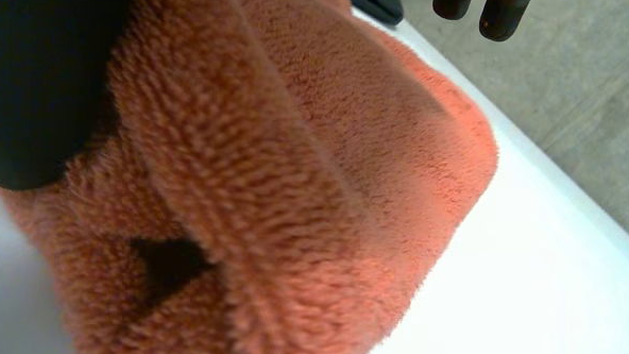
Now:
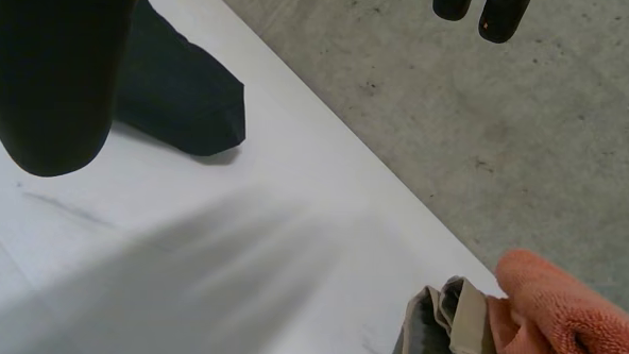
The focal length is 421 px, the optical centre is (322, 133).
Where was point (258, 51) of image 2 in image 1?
[558, 174]
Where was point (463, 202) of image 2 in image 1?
out of view
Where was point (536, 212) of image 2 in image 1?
out of view
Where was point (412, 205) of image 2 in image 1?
out of view
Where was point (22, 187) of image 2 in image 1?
out of view
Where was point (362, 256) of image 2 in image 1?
out of view
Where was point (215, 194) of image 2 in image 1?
out of view
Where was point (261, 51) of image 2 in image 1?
[558, 173]
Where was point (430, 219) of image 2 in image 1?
out of view
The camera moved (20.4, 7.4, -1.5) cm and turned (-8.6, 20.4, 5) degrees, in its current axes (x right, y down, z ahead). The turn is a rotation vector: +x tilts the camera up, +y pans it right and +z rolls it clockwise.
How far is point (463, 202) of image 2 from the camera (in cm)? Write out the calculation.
Same point in image 1: out of view, so can't triangulate
Depth by eye ~ 63.9 cm
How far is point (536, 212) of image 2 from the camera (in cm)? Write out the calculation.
Same point in image 1: out of view, so can't triangulate
Depth by eye ~ 60.5 cm
